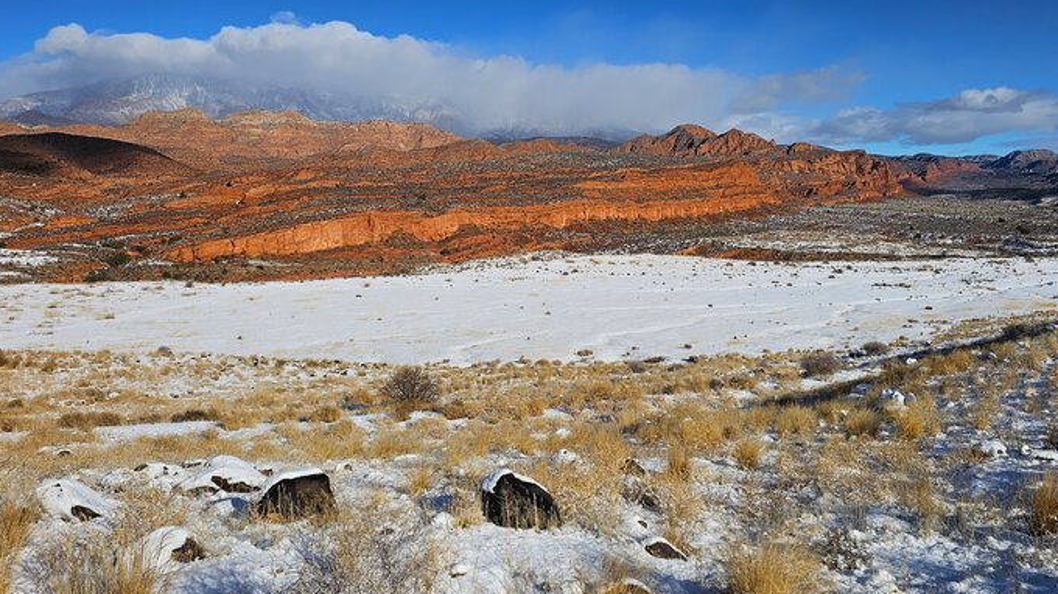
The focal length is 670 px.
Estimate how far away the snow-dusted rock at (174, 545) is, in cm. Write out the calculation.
Edges: (143, 547), (204, 548)
Real span ≈ 36.5 cm
Span in the image = √((204 − 143)² + (548 − 547)²) = 61 px
Distance from the camera = focal length × real span ÷ span in the image = 670 × 36.5 ÷ 61 = 400.9 cm
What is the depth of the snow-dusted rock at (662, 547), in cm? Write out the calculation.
Edges: (643, 548), (686, 554)
Real span ≈ 28.9 cm
Span in the image = √((686 − 643)² + (554 − 548)²) = 43 px
Distance from the camera = focal length × real span ÷ span in the image = 670 × 28.9 ÷ 43 = 450.3 cm
